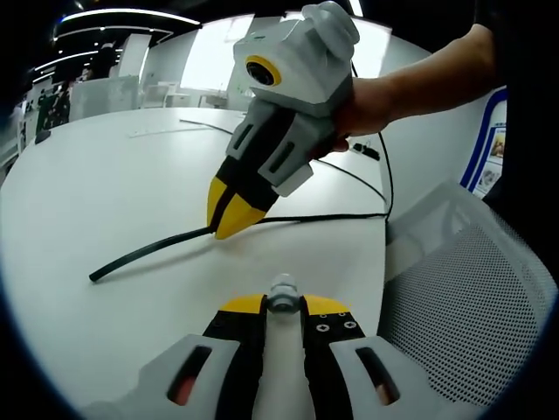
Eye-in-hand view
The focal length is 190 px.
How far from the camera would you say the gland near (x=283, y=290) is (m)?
0.115
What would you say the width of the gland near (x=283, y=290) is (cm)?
2.0
